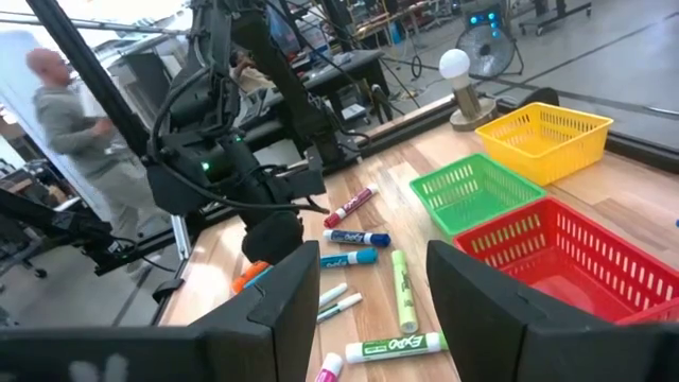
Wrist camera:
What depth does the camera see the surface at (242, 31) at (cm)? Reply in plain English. Relative to the camera, the surface at (242, 31) sits at a depth of 55.6 centimetres.
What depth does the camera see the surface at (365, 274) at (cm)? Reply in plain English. Relative to the camera, the surface at (365, 274) sits at a depth of 45.7 centimetres.
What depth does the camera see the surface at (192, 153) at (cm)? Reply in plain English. Relative to the camera, the surface at (192, 153) sits at a depth of 32.8 centimetres.
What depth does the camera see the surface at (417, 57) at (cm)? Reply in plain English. Relative to the camera, the surface at (417, 57) sits at a depth of 439.0 centimetres.
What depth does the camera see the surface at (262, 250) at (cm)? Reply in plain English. Relative to the camera, the surface at (262, 250) sits at a depth of 33.8 centimetres.
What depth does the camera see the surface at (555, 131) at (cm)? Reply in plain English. Relative to the camera, the surface at (555, 131) sits at a depth of 52.6 centimetres.
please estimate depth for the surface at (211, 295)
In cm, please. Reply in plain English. The surface at (211, 295) lies at roughly 55.9 centimetres from the camera.
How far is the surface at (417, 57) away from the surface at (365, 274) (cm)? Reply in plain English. The estimated distance from the surface at (365, 274) to the surface at (417, 57) is 444.4 centimetres.
